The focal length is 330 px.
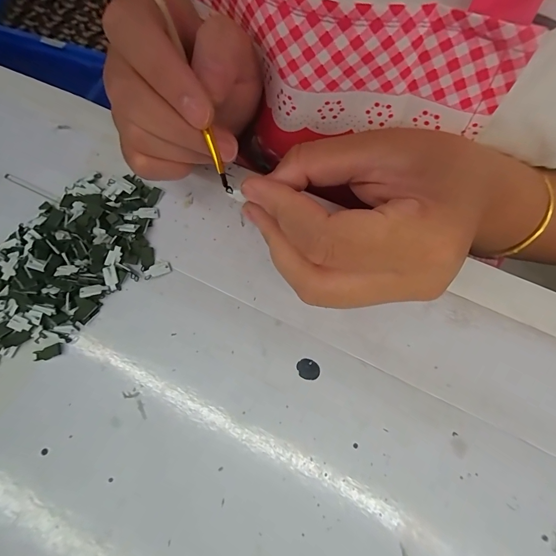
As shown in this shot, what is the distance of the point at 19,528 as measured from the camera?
156 mm

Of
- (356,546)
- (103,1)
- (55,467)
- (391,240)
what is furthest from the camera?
(103,1)

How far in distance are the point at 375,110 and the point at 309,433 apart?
0.162 meters

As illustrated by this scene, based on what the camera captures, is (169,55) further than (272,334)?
No

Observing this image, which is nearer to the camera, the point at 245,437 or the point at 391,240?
the point at 391,240

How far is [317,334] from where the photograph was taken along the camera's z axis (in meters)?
0.173

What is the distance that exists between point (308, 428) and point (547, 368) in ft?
0.396

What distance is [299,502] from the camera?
15.0cm

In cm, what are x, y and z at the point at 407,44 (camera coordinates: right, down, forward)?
(5.4, -9.7, 13.2)

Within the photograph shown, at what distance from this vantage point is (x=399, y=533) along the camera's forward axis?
14.3 centimetres

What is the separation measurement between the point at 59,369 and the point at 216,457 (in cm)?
9.6

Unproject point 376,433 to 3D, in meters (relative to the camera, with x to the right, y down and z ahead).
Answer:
(0.046, 0.073, 0.156)

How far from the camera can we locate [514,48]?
0.121 meters

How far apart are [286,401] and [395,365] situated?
57 mm

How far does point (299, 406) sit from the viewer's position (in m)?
0.163

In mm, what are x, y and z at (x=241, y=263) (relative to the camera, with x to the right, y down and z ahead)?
(-21, -9, 192)

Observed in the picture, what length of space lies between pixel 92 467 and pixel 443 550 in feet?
0.529

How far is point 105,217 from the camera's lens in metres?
0.197

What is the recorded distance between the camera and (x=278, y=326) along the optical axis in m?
0.177

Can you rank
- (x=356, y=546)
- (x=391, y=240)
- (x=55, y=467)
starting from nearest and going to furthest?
1. (x=391, y=240)
2. (x=356, y=546)
3. (x=55, y=467)

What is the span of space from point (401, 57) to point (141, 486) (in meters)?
0.225

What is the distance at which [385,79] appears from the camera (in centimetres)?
14.7

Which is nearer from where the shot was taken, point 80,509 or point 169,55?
point 169,55
